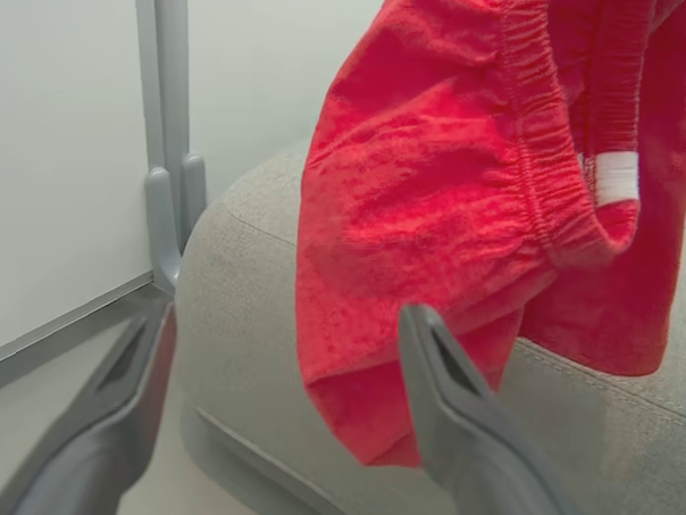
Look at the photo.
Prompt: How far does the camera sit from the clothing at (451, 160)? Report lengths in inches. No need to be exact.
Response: The depth is 8in.

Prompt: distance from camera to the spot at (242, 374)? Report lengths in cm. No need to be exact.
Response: Maybe 48cm.

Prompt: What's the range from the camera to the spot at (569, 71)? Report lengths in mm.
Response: Its depth is about 212mm.

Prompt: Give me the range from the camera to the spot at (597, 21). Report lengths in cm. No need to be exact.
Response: About 20cm.

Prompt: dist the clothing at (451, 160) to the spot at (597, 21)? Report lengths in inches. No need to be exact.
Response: Around 3in.

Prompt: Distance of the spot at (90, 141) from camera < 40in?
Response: Yes

